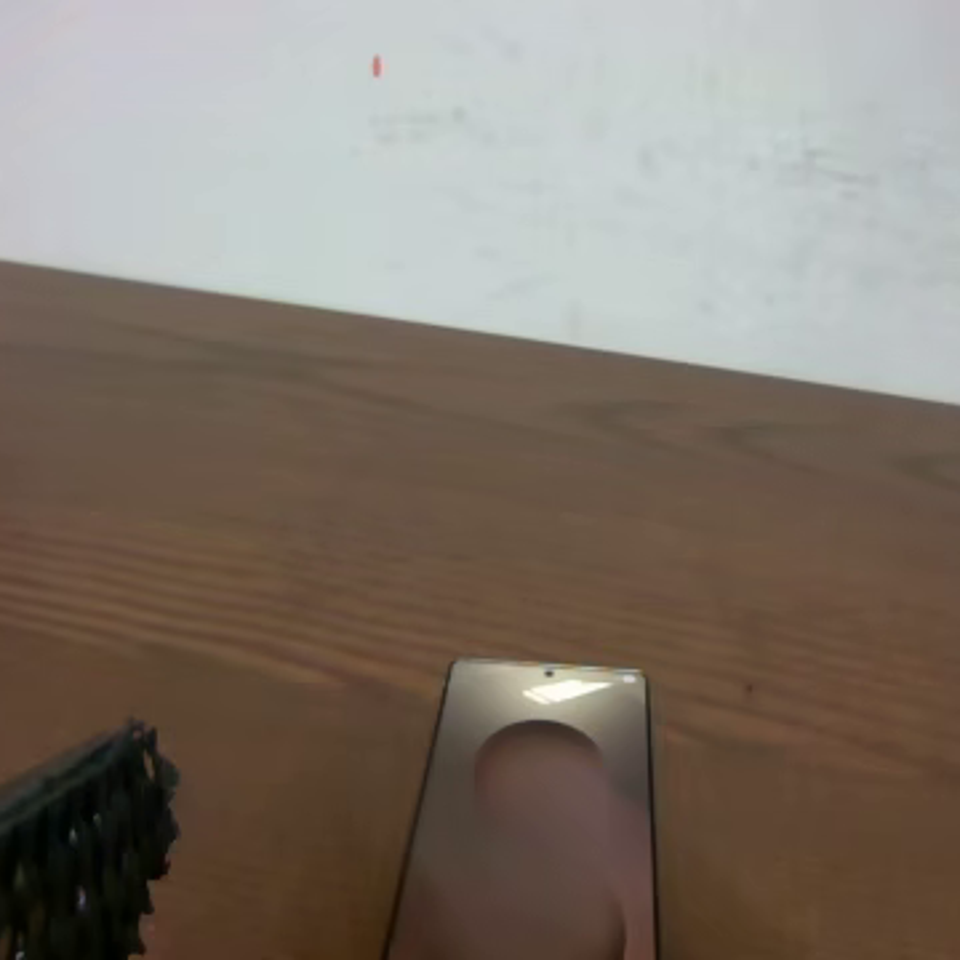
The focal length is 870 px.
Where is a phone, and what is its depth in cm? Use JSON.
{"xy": [529, 868], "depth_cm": 26.1}
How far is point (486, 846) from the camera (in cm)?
26.4
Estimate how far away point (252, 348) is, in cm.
55.4
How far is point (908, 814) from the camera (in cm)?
30.4
